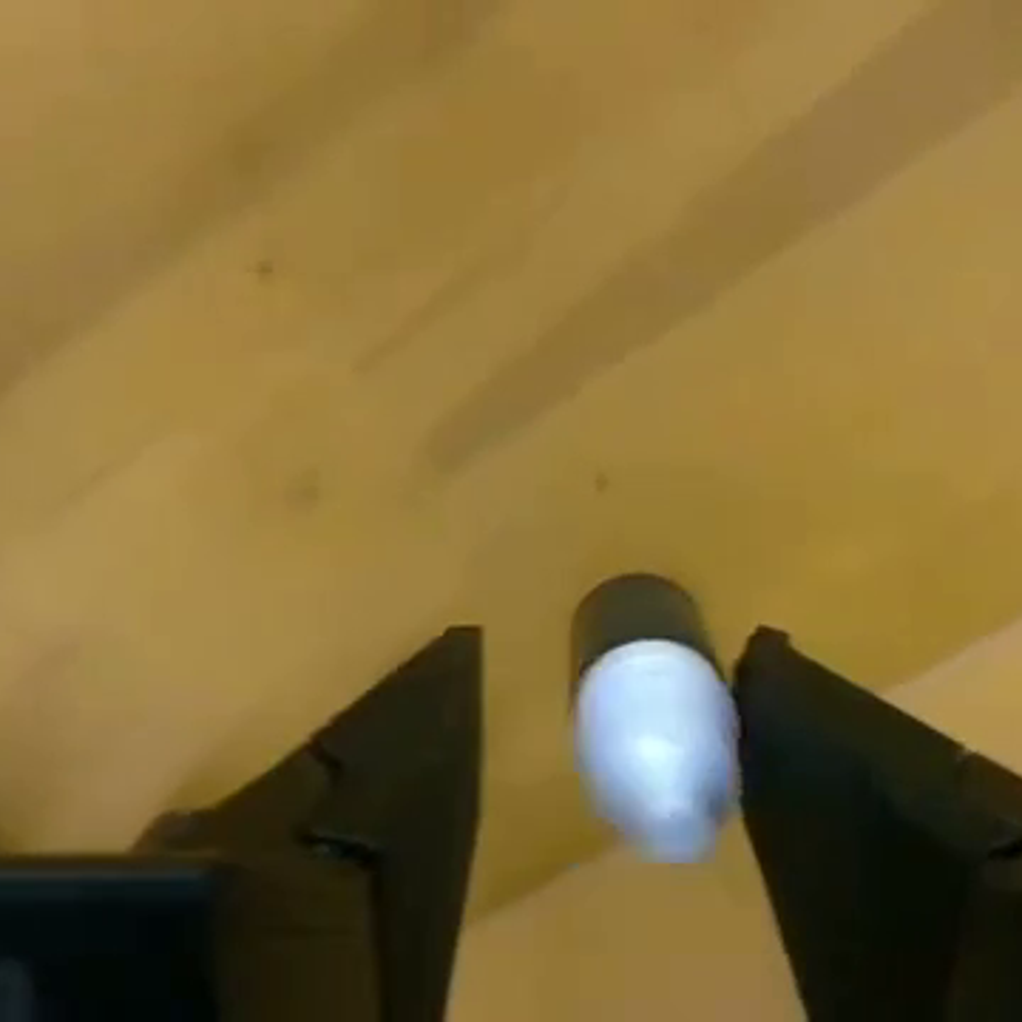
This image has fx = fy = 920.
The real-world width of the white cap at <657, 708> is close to 17 millimetres.
